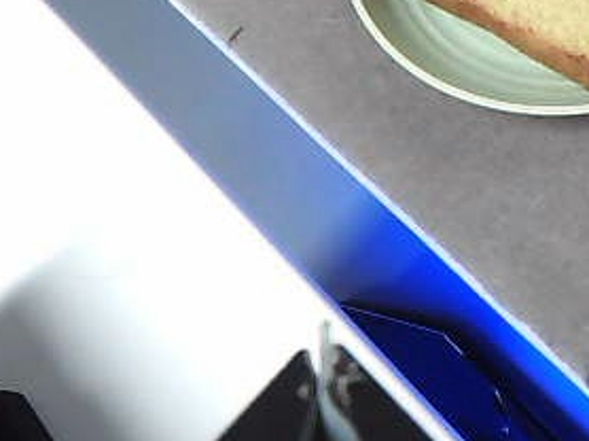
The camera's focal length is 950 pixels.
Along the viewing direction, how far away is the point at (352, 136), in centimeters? Around 39.9 cm
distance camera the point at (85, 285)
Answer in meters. Around 0.426 m
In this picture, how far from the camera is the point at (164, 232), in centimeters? Around 41.9 cm
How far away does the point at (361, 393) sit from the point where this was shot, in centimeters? Around 11.4 cm
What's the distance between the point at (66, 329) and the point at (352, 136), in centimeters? Around 15.1 cm
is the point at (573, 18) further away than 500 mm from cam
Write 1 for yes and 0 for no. 0
